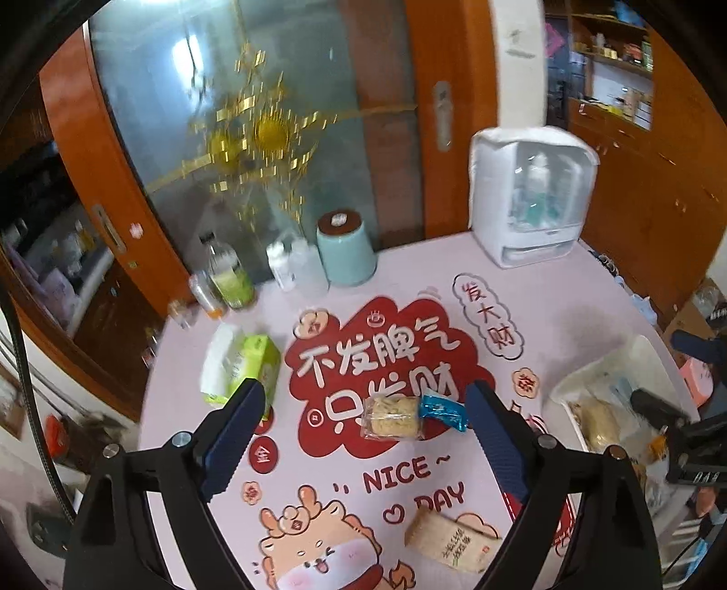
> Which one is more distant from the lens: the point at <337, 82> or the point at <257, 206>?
The point at <257, 206>
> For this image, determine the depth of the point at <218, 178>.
Roughly 0.474 m
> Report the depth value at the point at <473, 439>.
Roughly 0.350 m
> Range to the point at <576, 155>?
Roughly 0.378 m
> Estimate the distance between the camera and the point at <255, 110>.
Roughly 0.395 m
